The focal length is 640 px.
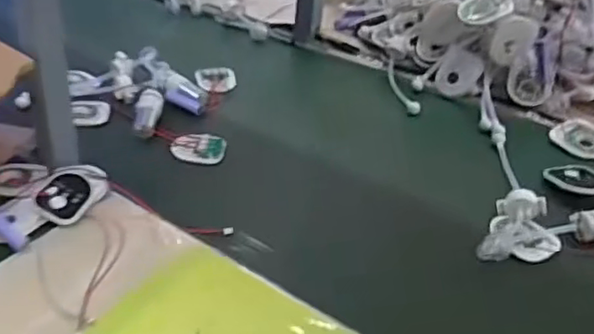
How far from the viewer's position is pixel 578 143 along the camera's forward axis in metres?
0.77

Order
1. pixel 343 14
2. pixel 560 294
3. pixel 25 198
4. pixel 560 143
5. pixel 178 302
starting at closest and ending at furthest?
pixel 178 302
pixel 25 198
pixel 560 294
pixel 560 143
pixel 343 14

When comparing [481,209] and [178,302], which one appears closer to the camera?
[178,302]

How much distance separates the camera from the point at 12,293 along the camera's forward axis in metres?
0.47

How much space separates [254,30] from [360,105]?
0.708 ft

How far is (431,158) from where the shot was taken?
782 mm

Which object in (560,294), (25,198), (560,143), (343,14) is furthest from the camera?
(343,14)

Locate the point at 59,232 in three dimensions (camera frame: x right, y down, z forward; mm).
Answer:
(-203, 56, 523)

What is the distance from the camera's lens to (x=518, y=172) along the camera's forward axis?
2.357 feet

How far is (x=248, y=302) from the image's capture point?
19.96 inches

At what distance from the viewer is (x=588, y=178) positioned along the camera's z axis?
70.0cm

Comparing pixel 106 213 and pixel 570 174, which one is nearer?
pixel 106 213

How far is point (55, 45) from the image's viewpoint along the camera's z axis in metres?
0.55

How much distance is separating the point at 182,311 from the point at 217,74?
416mm

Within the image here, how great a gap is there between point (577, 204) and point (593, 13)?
292 millimetres

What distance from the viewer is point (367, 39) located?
921 millimetres

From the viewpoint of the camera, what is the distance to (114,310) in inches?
19.29

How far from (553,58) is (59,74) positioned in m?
0.57

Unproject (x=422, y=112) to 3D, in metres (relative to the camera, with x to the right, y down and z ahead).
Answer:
(0.147, -0.065, 0.809)

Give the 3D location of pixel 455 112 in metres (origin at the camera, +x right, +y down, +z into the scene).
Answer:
(0.184, -0.064, 0.805)

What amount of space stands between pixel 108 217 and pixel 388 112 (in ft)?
1.30

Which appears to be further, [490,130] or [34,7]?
[490,130]

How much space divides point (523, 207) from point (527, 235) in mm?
32
